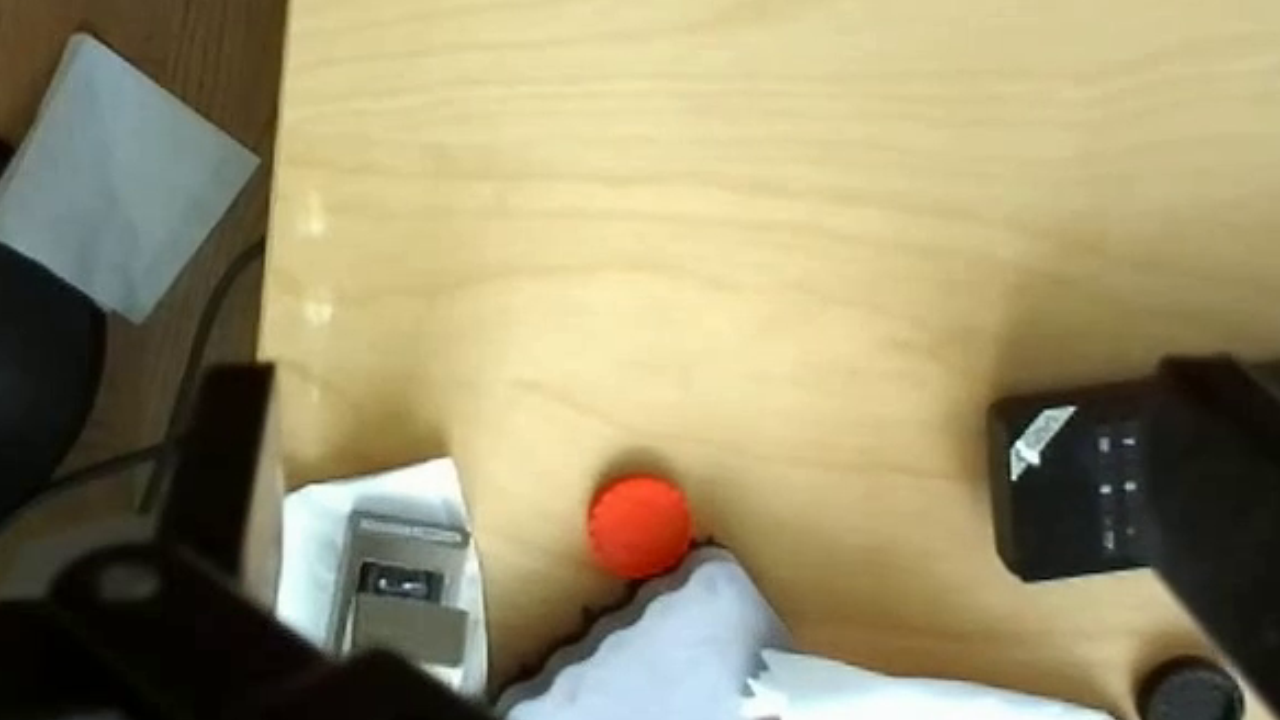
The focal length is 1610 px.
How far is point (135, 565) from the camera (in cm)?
11.5
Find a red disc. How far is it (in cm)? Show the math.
Pixel: (640, 523)
Endpoints: (629, 472), (650, 578)
Size in pixels = √((650 - 629)² + (578 - 472)²) = 108 px
Real size ≈ 3.3 cm
Depth = focal length · real size / size in pixels = 1610 · 3.3 / 108 = 49.2 cm
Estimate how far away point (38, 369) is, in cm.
120.6
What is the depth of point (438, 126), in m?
0.472
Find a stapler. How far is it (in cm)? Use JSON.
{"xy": [400, 587], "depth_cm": 48.0}
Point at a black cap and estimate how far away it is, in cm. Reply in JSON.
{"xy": [1193, 705], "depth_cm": 50.3}
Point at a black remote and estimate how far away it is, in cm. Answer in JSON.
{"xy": [1068, 486], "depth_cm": 46.7}
